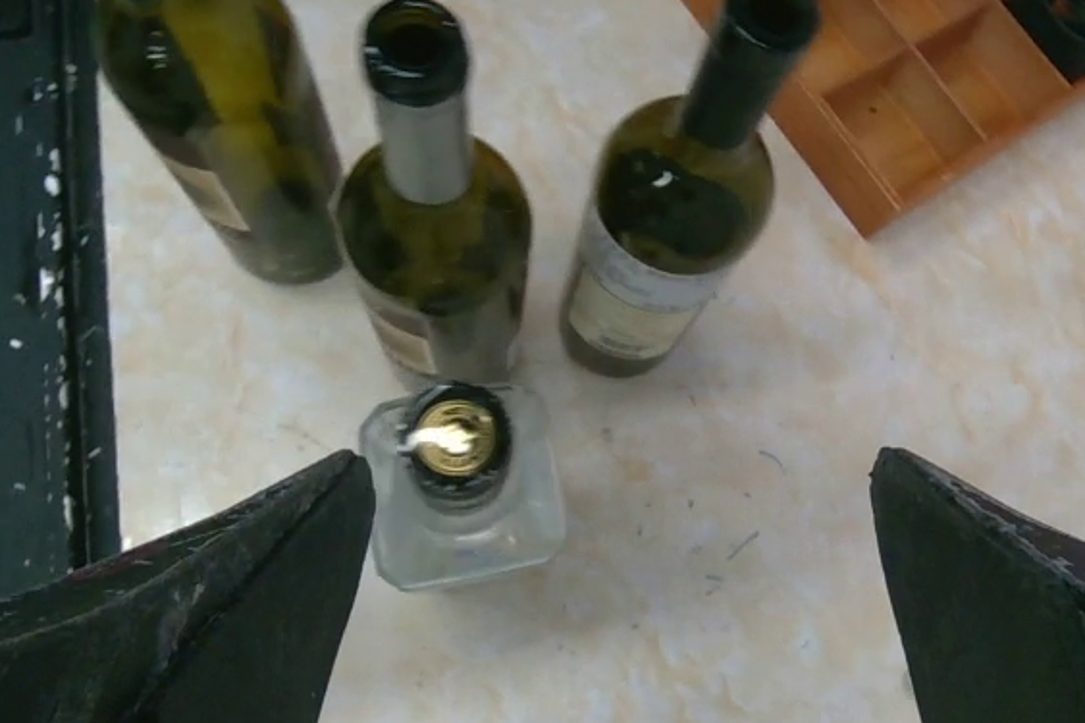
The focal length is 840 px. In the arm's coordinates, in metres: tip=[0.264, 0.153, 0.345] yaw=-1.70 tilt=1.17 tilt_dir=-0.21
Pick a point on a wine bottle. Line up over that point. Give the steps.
Wine bottle: at (681, 203)
Spot straight below the gripper: (541, 537)
Error right in the picture ≈ 0.045 m
Error up in the picture ≈ 0.122 m
Picture right, in the arm's axes = (cos(yaw), sin(yaw)) = (cos(-1.70), sin(-1.70)) = (-0.129, -0.992)
Picture up, in the arm's axes = (-sin(yaw), cos(yaw)) = (0.992, -0.129)
Move = error right * picture right + error up * picture up = 0.045 * (-0.129, -0.992) + 0.122 * (0.992, -0.129) = (0.115, -0.060) m
Goal = tip + move = (0.264, 0.153) + (0.115, -0.060) = (0.379, 0.093) m
Length of the move = sqrt(0.115^2 + (-0.060)^2) = 0.130 m
Lined up before the move (within 0.02 m)? 0.130 >= 0.02, so no
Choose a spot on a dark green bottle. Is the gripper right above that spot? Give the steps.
Dark green bottle: at (430, 199)
Spot straight below the gripper: (541, 537)
Error right in the picture ≈ -0.044 m
Error up in the picture ≈ 0.105 m
Picture right, in the arm's axes = (cos(yaw), sin(yaw)) = (cos(-1.70), sin(-1.70)) = (-0.129, -0.992)
Picture up, in the arm's axes = (-sin(yaw), cos(yaw)) = (0.992, -0.129)
Move = error right * picture right + error up * picture up = -0.044 * (-0.129, -0.992) + 0.105 * (0.992, -0.129) = (0.110, 0.030) m
Goal = tip + move = (0.264, 0.153) + (0.110, 0.030) = (0.374, 0.183) m
Length of the move = sqrt(0.110^2 + 0.030^2) = 0.114 m
Lined up (within 0.02 m)? 0.114 >= 0.02, so no
